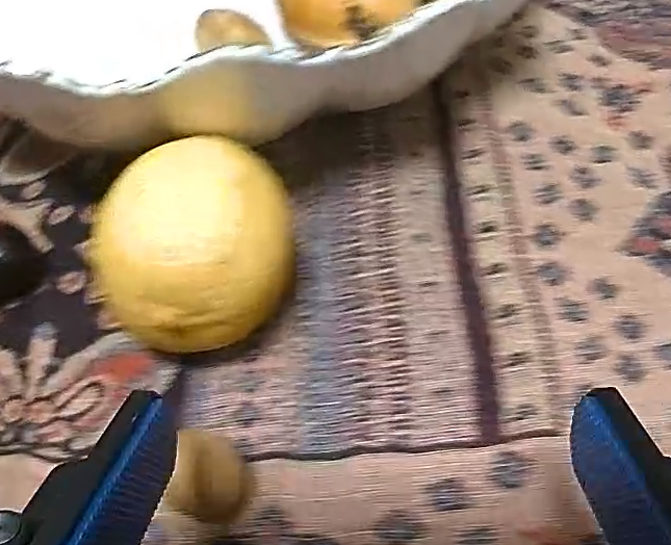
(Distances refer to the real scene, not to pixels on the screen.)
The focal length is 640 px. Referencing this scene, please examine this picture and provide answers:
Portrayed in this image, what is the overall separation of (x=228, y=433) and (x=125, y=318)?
4.1cm

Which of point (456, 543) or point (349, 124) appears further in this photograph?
point (349, 124)

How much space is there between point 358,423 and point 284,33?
172mm

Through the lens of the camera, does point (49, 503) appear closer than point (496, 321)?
Yes

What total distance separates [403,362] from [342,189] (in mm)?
69

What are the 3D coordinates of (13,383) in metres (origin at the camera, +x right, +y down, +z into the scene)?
(-0.100, 0.036, 0.180)

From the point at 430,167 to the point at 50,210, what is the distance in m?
0.14

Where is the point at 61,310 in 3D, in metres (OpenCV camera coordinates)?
(-0.089, 0.013, 0.196)

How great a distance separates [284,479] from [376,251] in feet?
0.26

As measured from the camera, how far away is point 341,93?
18.7 cm

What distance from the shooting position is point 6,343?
0.19m

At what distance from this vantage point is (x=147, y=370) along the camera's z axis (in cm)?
18.2

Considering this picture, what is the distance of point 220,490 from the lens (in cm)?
14.7

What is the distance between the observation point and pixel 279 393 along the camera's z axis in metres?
0.18

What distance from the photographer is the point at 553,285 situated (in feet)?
0.63

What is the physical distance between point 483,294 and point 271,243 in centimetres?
6.9

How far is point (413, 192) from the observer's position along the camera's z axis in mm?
217

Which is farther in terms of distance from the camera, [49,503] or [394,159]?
[394,159]

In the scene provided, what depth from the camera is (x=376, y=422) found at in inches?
6.66

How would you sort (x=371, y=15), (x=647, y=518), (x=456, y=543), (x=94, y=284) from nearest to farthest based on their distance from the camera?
(x=647, y=518) < (x=456, y=543) < (x=94, y=284) < (x=371, y=15)

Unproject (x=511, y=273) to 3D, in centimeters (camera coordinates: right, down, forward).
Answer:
(5.5, 0.1, 19.5)

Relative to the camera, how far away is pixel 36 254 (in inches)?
7.80

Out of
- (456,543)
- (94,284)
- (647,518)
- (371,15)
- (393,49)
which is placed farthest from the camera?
(371,15)
